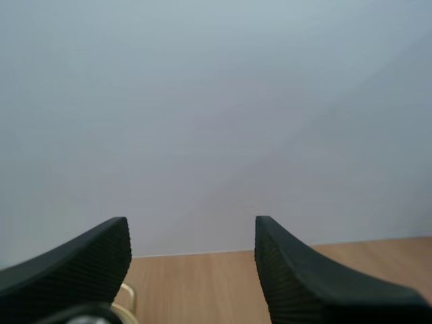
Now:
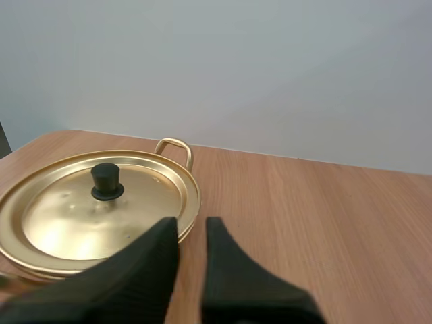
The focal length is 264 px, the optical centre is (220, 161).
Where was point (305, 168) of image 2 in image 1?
[248, 260]
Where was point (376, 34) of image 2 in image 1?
[278, 147]
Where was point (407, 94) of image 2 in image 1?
[315, 184]
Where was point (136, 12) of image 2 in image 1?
[73, 157]
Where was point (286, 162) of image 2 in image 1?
[231, 257]
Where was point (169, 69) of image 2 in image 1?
[110, 197]
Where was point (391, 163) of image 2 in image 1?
[320, 238]
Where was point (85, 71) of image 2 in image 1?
[27, 211]
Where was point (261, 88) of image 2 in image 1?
[196, 200]
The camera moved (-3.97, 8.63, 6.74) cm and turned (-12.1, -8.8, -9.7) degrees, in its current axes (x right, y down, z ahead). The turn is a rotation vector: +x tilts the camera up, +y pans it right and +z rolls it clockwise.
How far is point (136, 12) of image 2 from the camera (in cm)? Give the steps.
Same point in image 1: (73, 157)
Lens distortion: small
With the camera's turn undone = (73, 157) rotated by (12.1, 8.8, 9.7) degrees = (125, 82)
Shift in y = 82 - 12 = 70 px
Pixels from centre = 82 - 161 = -79 px
Depth = (focal length * move down - pixels from centre * move ahead) / shift = (264 * 8.63 - (-79) * 6.74) / 70 = (2278.32 - (-532.46)) / 70 = 2810.78 / 70 = 40.2 cm
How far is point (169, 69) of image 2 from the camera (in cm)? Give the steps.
Same point in image 1: (110, 197)
Lens distortion: small
With the camera's turn undone = (110, 197) rotated by (12.1, 8.8, 9.7) degrees = (155, 126)
Shift in y = 126 - 69 = 57 px
Pixels from centre = 126 - 161 = -35 px
Depth = (focal length * move down - pixels from centre * move ahead) / shift = (264 * 8.63 - (-35) * 6.74) / 57 = (2278.32 - (-235.9)) / 57 = 2514.22 / 57 = 44.1 cm
